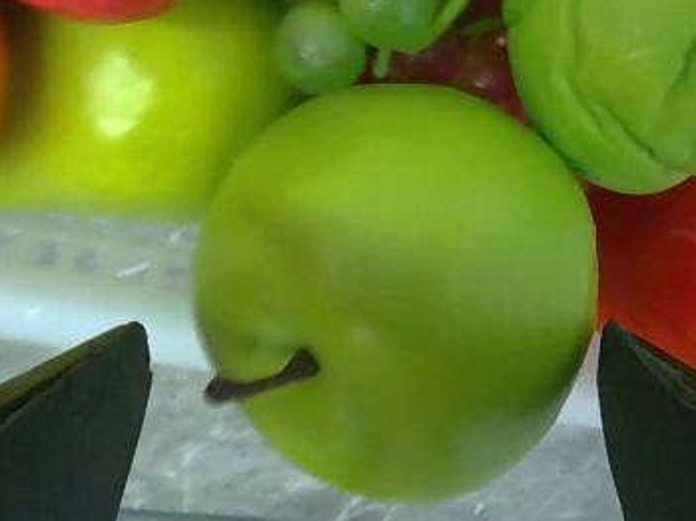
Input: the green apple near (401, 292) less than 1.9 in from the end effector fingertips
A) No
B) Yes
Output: B
